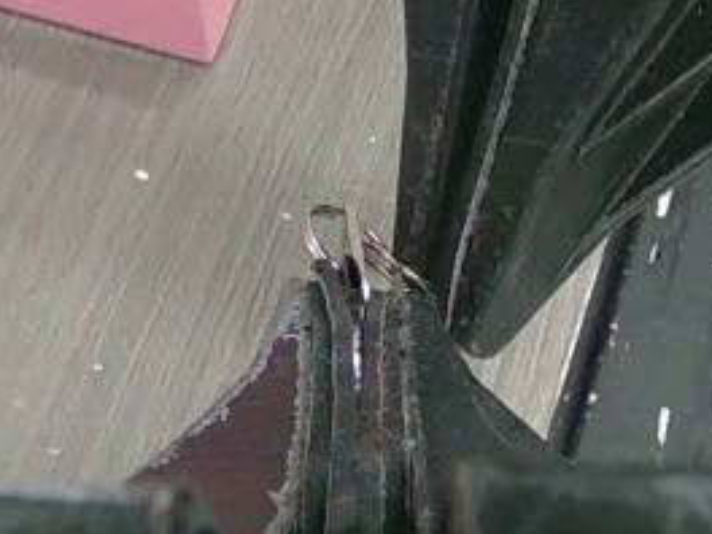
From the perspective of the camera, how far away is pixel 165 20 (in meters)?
0.42

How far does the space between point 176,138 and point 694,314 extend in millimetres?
225

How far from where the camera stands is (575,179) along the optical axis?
0.449ft

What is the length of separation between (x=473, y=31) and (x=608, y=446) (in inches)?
12.19

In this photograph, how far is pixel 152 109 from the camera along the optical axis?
44.6 cm

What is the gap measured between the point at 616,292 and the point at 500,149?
1.031ft

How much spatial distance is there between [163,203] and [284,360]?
13.09 inches

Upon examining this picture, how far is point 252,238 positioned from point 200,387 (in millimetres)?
63

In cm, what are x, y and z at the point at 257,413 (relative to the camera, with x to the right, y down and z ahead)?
(-0.9, 1.3, 9.7)

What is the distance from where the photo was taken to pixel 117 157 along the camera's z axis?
0.44 meters

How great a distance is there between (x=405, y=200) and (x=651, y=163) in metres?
0.04

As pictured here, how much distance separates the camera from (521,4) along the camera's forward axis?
0.13 m

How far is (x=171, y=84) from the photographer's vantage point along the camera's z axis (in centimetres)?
45.0

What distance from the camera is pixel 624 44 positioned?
0.12 meters

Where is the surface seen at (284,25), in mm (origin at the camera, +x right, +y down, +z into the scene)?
(-31, -106, 459)

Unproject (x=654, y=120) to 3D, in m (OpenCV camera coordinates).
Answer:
(0.042, -0.021, 0.145)

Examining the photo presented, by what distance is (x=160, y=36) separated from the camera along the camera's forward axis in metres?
0.43

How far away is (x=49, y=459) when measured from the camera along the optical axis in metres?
0.41
